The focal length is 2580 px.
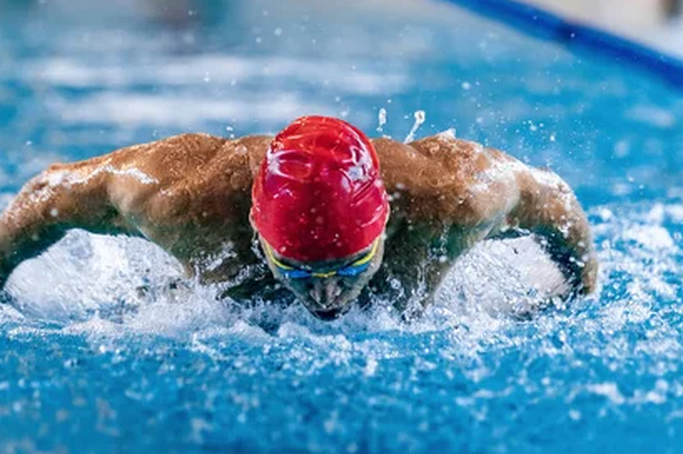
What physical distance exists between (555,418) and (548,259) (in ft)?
3.44

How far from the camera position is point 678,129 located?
423 inches

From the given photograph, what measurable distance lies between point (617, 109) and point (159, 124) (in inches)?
79.8

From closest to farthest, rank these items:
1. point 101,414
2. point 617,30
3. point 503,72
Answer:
point 101,414 < point 503,72 < point 617,30

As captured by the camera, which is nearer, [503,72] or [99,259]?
[99,259]

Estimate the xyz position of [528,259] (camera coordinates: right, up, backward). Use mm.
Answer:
(421, -73, -5822)

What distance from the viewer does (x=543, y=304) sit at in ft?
18.7

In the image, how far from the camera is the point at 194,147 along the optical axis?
521cm

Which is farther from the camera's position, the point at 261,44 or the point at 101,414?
the point at 261,44

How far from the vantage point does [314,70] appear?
13569 millimetres

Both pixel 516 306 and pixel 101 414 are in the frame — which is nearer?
pixel 101 414

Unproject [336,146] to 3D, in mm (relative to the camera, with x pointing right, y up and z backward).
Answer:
(-9, 145, -4633)

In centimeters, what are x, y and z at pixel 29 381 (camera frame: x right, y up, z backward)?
(-60, -30, -499)

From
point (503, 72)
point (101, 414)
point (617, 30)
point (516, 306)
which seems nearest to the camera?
point (101, 414)

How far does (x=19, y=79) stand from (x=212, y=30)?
10.6 ft

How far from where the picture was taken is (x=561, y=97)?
38.1ft

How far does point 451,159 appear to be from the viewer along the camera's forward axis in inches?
203

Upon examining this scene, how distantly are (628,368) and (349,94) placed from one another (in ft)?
23.3

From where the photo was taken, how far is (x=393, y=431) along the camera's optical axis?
462cm

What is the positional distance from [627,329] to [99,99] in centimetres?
665

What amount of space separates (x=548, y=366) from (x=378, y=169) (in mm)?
659

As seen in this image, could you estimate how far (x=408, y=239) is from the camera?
5061mm

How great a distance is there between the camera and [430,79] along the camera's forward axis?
42.1ft
